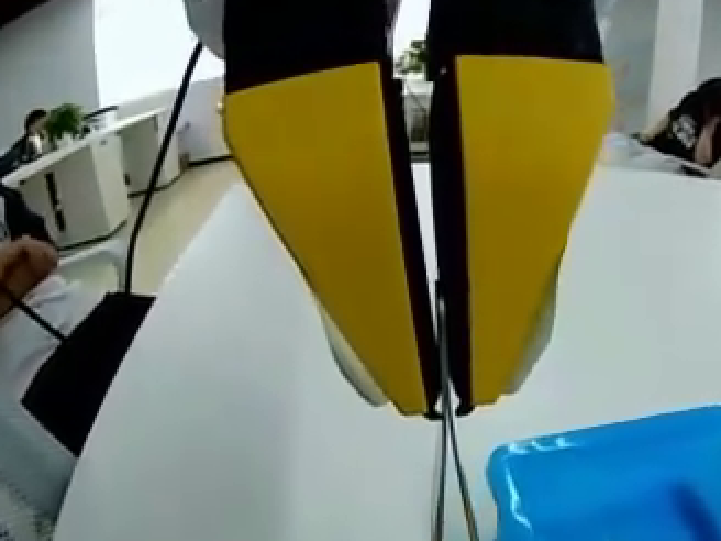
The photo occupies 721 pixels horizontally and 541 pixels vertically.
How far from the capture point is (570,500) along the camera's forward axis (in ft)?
0.526

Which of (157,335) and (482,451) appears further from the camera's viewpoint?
(157,335)

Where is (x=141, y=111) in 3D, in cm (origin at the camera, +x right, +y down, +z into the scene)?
(-227.4, -170.3, 421.1)

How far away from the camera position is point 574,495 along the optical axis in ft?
0.522

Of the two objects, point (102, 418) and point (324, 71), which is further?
point (102, 418)

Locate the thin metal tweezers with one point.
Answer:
(451, 462)

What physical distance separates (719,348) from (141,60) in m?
5.066

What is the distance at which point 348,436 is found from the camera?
233mm

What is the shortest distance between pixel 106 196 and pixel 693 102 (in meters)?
3.655

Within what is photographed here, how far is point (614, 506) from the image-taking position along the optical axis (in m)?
0.163

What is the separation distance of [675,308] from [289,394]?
0.306m

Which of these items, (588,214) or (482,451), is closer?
(482,451)

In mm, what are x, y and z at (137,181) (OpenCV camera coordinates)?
(-2076, -901, 3925)

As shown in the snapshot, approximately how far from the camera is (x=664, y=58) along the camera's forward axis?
10.617 ft

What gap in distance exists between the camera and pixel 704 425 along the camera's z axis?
0.493ft

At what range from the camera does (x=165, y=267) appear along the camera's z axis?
2412 millimetres

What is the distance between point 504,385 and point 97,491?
0.824 feet

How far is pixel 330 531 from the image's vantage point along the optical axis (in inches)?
7.14
